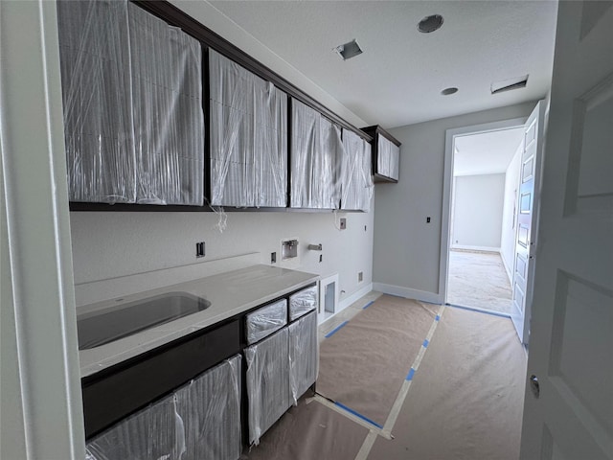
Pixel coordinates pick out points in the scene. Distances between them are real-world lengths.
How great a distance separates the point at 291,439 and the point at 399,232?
9.59ft

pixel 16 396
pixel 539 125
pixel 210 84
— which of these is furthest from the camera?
pixel 539 125

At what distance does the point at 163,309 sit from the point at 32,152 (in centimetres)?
123

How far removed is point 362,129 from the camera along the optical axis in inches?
118

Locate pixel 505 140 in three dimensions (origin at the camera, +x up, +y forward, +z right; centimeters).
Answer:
(148, 412, 328)

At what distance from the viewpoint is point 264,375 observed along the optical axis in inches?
52.1

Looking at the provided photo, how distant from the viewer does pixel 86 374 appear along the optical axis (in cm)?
73

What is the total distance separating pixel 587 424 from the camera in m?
0.50

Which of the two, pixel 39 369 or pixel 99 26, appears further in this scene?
pixel 99 26

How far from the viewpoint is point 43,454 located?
32cm

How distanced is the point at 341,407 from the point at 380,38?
2523 millimetres

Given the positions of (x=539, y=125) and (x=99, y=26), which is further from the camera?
(x=539, y=125)

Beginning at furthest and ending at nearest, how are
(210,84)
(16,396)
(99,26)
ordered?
(210,84) > (99,26) > (16,396)

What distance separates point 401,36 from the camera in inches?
67.9

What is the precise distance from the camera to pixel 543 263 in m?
0.72

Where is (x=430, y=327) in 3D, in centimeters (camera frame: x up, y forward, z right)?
(-107, 276, 137)

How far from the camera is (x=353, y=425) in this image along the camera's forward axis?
4.99 feet

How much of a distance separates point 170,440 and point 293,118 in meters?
1.81

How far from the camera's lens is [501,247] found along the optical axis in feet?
24.0

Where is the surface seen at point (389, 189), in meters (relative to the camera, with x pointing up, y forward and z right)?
(0.61, 3.74, 1.24)

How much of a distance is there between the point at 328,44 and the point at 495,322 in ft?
11.0

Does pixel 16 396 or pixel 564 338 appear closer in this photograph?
pixel 16 396

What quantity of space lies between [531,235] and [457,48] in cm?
175
